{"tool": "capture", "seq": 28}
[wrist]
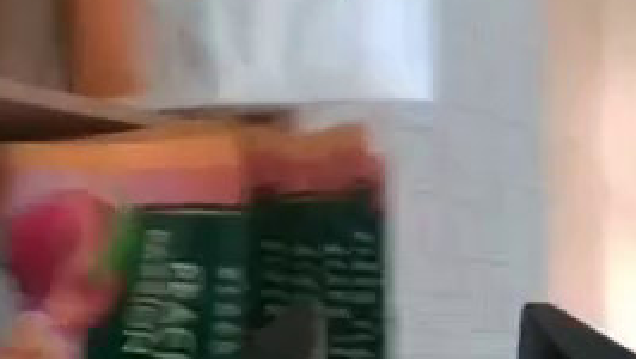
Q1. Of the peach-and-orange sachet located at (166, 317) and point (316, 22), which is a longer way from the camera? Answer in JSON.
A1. {"answer": "point (316, 22)"}

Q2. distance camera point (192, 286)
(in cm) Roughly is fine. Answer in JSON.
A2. {"answer_cm": 14}

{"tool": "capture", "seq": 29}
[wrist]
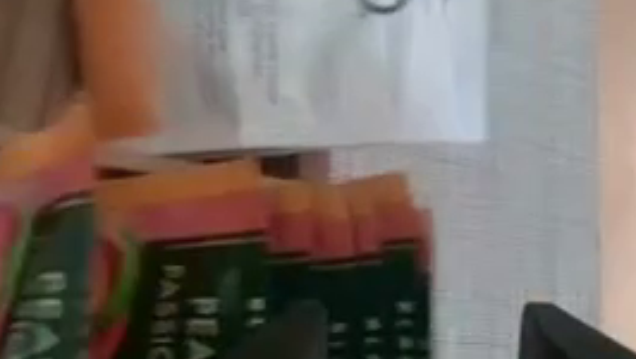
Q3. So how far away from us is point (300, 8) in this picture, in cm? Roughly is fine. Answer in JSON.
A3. {"answer_cm": 15}

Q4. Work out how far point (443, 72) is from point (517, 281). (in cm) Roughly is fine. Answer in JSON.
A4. {"answer_cm": 12}

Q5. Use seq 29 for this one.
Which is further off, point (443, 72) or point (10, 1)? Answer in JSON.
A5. {"answer": "point (10, 1)"}

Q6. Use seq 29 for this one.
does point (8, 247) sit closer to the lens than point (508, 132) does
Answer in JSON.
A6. {"answer": true}

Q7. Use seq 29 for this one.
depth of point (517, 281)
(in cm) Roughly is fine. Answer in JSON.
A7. {"answer_cm": 25}

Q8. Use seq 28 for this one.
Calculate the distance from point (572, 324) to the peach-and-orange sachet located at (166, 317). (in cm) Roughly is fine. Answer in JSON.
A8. {"answer_cm": 7}

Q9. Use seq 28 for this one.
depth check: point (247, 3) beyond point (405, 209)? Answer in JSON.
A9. {"answer": false}

